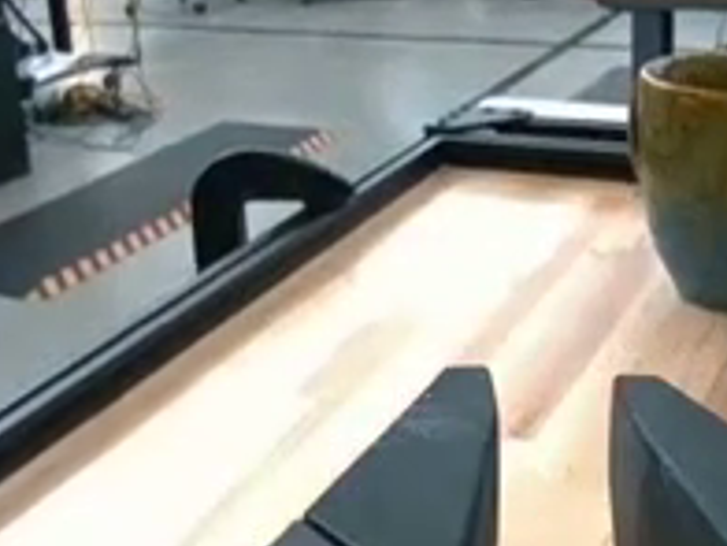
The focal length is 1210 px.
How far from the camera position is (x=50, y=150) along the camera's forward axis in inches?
184.99

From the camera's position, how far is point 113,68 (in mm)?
4914

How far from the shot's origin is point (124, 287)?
334.6 cm

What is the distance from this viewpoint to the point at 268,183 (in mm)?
873

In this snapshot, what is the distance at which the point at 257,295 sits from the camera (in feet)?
2.404

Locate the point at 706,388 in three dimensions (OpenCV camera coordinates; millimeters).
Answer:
(170, 56, 583)

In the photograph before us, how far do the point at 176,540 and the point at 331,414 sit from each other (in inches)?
4.63

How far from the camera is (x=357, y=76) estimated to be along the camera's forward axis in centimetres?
476.0

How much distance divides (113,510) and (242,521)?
58 millimetres

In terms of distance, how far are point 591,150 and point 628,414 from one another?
2.814 feet

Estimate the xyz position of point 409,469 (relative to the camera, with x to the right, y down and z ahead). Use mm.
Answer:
(3, 14, 86)

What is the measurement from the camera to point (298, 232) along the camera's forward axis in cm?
79.9

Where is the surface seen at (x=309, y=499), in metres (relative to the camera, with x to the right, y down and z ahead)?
(-0.022, 0.095, 0.514)

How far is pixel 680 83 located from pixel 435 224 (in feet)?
0.733

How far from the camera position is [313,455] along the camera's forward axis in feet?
1.799

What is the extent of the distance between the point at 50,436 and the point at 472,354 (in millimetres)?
214

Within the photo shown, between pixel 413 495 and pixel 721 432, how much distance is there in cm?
2.5

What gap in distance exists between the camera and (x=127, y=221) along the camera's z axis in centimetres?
384.9
